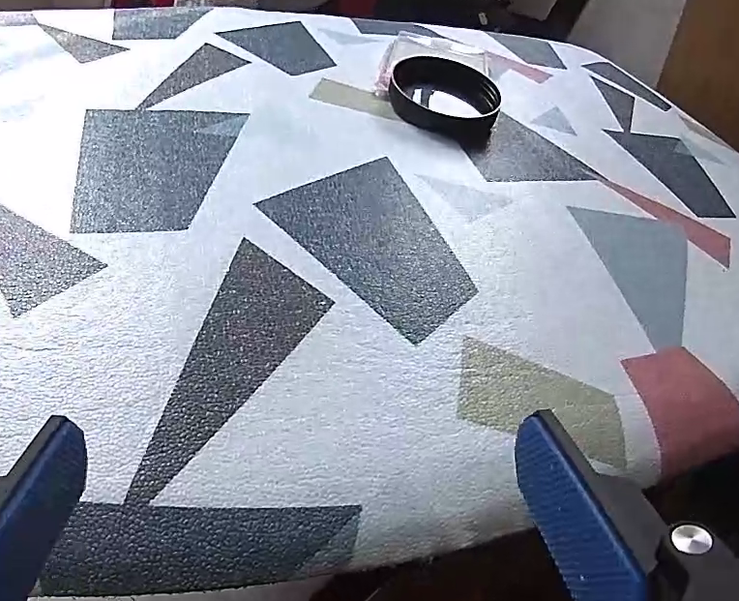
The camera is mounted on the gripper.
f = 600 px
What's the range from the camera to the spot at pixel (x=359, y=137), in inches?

16.2 inches

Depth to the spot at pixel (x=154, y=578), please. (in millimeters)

177 millimeters

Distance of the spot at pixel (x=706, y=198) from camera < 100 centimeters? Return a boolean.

True

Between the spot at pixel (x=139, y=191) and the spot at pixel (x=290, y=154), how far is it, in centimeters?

10.5 centimeters

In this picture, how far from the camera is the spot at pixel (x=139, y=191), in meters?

0.316 meters

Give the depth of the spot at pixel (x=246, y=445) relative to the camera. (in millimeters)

217 millimeters

